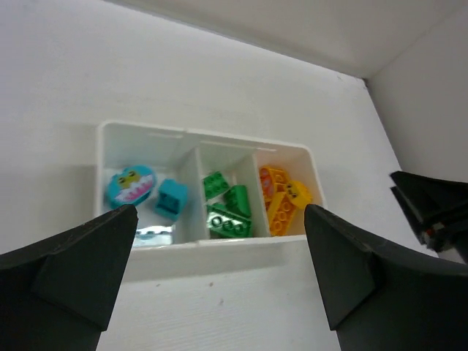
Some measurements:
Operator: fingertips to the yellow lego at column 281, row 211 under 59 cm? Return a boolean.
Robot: true
